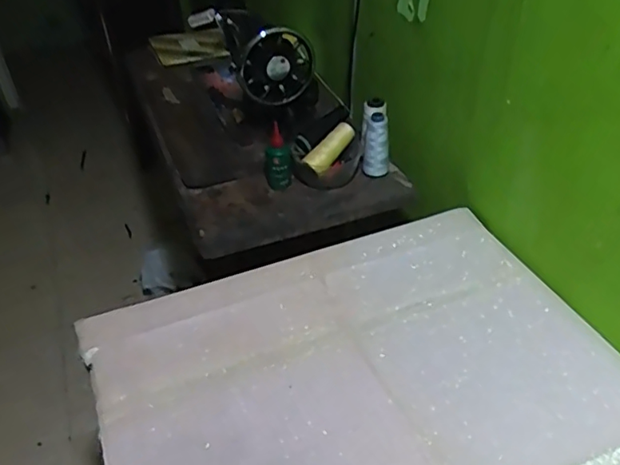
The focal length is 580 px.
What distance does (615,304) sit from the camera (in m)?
0.684

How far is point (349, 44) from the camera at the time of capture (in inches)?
48.52

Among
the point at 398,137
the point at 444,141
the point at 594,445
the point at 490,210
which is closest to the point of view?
the point at 594,445

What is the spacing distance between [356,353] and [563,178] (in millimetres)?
350

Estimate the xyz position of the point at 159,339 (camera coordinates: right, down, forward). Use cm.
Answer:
(-20.0, 14.1, 76.9)

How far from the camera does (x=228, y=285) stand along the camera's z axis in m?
0.839

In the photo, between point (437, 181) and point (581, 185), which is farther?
point (437, 181)

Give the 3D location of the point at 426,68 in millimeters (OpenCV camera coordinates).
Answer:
(206, -291, 1028)

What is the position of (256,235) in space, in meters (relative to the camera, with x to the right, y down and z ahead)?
(-0.088, 0.005, 0.943)

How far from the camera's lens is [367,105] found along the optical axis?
41.22 inches

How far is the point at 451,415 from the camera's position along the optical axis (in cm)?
66.9

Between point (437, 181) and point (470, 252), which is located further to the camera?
point (437, 181)

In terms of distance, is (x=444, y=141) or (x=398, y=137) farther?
(x=398, y=137)

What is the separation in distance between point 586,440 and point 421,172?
0.561m

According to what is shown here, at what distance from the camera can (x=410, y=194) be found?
1.054 m

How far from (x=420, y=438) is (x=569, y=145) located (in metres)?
0.405

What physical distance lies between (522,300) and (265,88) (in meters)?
0.585

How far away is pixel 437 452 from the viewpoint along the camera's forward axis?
2.076 feet

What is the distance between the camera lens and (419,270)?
33.13 inches

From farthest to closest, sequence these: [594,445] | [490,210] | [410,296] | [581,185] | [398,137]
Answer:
[398,137], [490,210], [410,296], [581,185], [594,445]

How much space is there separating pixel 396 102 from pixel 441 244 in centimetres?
37.3

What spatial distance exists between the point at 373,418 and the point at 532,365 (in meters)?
0.210

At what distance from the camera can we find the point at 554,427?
640 millimetres
